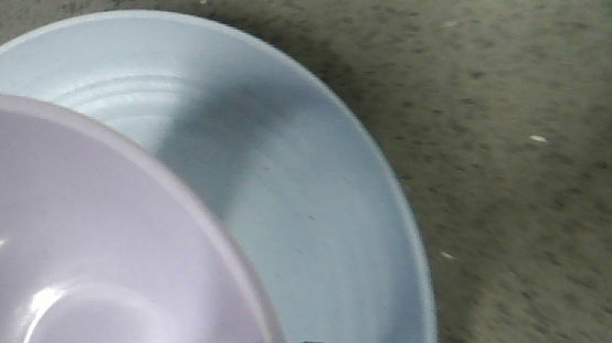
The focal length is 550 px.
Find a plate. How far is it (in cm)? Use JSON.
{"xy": [242, 121], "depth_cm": 20.2}
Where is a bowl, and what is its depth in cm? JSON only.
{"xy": [103, 311], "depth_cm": 15.8}
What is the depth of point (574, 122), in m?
0.192
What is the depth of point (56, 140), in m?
0.131
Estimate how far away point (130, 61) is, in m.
0.211
